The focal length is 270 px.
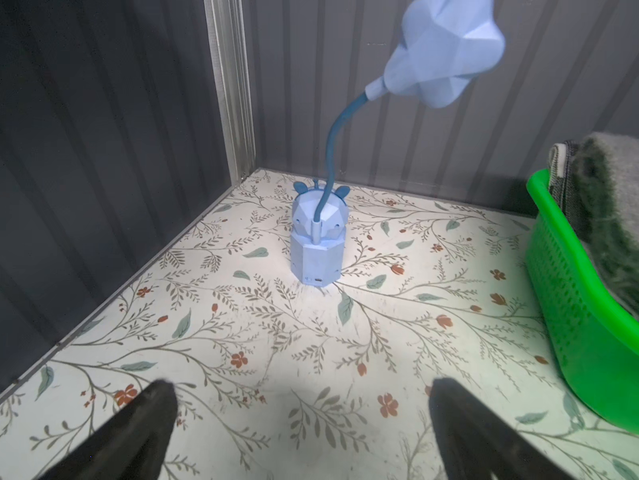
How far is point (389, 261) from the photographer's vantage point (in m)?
0.34

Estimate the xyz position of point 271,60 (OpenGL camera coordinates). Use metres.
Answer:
(-0.082, 0.281, -0.443)

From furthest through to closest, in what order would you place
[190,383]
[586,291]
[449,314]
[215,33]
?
1. [215,33]
2. [449,314]
3. [190,383]
4. [586,291]

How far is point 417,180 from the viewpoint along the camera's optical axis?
49.5cm

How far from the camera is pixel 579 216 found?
266 mm

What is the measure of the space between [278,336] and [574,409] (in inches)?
9.55

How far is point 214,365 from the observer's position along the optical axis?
0.23m

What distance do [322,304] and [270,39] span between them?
40.0cm

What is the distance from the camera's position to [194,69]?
39.0 centimetres

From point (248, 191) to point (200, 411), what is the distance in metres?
0.33

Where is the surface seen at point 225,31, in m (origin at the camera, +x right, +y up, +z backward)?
(-0.148, 0.303, -0.406)

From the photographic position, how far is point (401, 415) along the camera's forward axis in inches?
8.37

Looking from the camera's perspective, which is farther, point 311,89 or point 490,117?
point 311,89

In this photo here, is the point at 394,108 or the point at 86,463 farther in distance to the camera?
the point at 394,108

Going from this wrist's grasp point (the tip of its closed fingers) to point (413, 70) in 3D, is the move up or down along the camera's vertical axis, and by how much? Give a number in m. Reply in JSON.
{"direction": "up", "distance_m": 0.131}

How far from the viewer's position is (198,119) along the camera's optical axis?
0.42m

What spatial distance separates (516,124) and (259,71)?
15.99 inches

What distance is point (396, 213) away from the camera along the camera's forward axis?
422mm

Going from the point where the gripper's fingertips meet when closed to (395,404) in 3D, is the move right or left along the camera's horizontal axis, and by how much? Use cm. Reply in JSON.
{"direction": "right", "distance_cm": 6.6}

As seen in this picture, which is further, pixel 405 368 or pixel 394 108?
pixel 394 108

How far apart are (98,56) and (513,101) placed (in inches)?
20.27

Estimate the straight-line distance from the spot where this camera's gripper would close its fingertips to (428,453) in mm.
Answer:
159

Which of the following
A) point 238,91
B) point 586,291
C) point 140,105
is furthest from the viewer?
point 238,91

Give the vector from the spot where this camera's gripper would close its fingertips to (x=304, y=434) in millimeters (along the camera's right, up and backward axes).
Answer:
(-4, -83, -103)

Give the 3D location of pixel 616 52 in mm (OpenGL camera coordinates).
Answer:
(349, 208, -345)

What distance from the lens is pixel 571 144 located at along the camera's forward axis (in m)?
0.31

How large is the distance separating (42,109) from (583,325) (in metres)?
0.47
